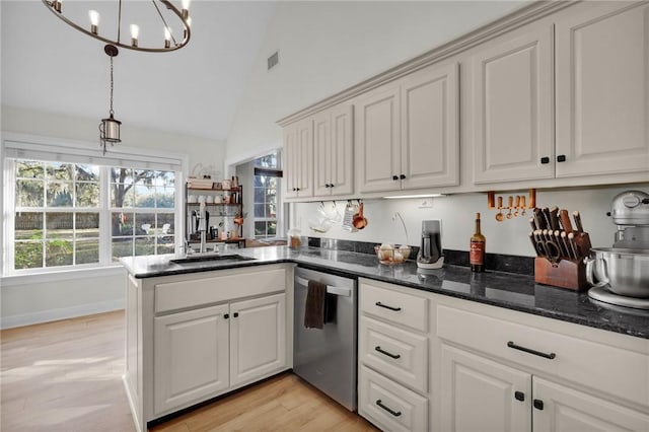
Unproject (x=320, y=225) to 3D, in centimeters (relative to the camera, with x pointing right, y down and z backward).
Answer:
(-4, 10, -321)

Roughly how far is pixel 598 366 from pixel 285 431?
1.61 metres

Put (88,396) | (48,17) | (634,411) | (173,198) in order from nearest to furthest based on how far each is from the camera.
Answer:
(634,411) < (88,396) < (48,17) < (173,198)

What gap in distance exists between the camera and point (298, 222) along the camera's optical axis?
3543 mm

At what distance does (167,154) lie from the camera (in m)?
4.71

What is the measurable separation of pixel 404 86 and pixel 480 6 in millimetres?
702

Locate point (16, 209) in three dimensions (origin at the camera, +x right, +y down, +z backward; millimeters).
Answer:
(-3690, -79, -3736)

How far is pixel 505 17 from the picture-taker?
59.0 inches

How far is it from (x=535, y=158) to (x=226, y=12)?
12.3ft

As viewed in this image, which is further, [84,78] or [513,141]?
[84,78]

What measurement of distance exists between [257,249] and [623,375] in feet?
8.49

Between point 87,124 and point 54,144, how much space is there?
0.46 meters

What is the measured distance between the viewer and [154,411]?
1845mm

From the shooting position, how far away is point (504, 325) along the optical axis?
1276 millimetres

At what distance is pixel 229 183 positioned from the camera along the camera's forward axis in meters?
4.92

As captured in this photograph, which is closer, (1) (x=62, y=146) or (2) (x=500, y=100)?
(2) (x=500, y=100)

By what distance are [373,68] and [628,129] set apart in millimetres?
1929

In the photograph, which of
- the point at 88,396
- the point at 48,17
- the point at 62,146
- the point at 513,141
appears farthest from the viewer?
the point at 62,146

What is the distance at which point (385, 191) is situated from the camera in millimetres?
2158

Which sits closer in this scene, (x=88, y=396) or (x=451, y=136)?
(x=451, y=136)

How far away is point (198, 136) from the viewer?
503cm

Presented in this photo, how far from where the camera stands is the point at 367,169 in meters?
2.28

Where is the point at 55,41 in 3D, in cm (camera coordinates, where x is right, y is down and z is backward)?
(-284, -184, -328)
